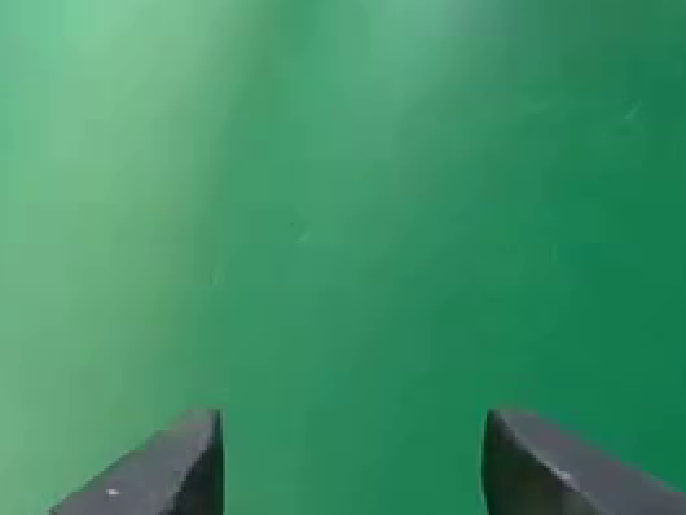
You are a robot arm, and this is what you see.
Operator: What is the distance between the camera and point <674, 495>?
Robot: Looks like 8.0cm.
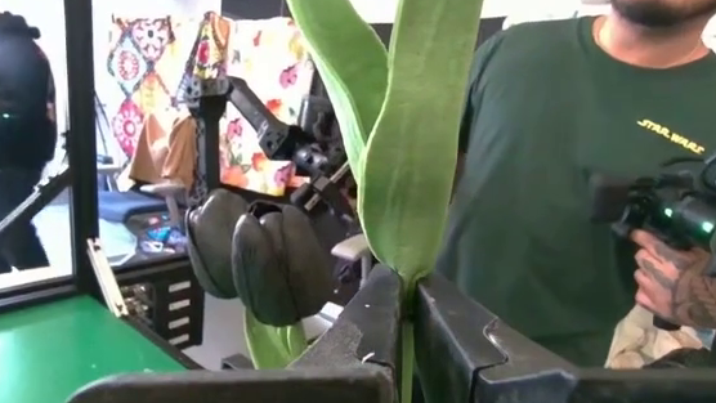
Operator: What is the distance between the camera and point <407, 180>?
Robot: Looks like 9.6cm.
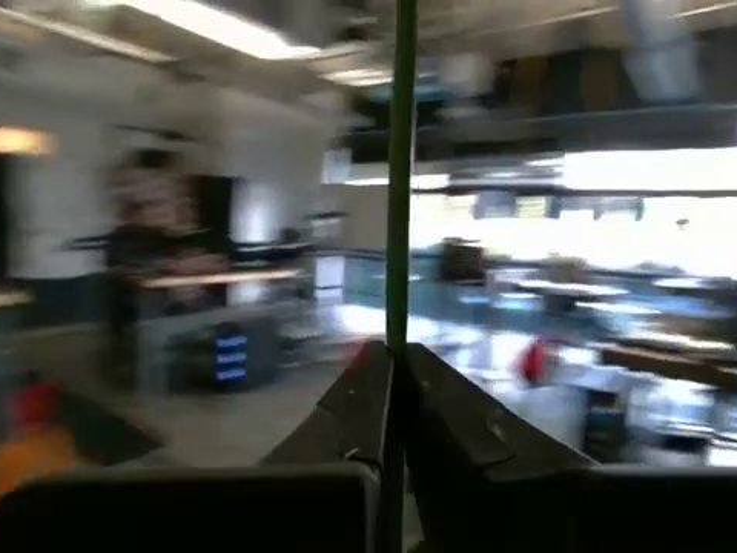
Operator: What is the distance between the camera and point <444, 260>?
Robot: Looks like 448.7cm.
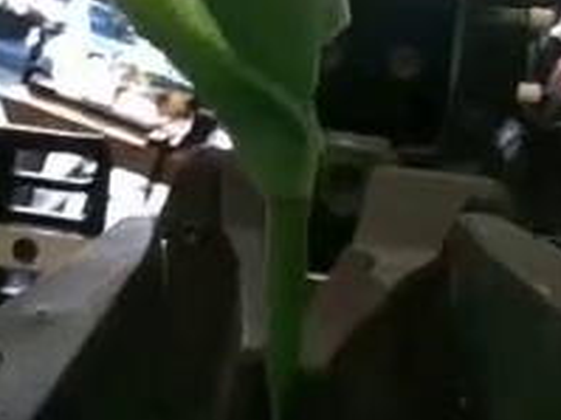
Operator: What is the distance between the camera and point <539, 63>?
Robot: Looks like 21.7cm.
